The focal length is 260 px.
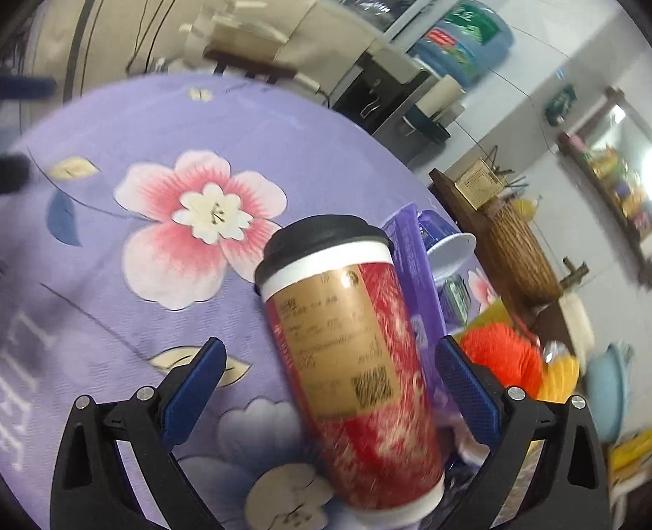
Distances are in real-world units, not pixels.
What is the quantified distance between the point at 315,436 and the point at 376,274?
0.091 m

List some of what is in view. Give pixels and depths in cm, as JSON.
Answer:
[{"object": "red paper coffee cup", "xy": [354, 364], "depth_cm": 10.7}, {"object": "black lid", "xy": [321, 242], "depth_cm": 12.3}]

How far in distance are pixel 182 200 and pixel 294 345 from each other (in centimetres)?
14.4

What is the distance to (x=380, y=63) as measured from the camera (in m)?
0.754

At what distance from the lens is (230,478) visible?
10.0 centimetres

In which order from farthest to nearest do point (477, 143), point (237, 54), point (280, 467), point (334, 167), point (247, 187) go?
point (477, 143)
point (237, 54)
point (334, 167)
point (247, 187)
point (280, 467)

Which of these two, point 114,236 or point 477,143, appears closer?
point 114,236

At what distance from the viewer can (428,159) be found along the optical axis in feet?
3.017

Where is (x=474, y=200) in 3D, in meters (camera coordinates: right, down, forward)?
(0.561, -0.244, 0.850)

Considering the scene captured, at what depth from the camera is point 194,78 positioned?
27.8cm

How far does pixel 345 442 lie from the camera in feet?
0.333

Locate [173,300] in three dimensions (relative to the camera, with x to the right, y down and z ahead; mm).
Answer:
(-94, 22, 139)

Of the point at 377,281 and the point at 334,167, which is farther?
the point at 334,167

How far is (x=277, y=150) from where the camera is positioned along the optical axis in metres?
0.282

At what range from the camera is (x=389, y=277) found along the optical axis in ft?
0.422

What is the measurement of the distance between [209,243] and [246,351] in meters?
0.082

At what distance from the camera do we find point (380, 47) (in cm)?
75.8

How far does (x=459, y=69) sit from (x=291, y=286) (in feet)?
3.296
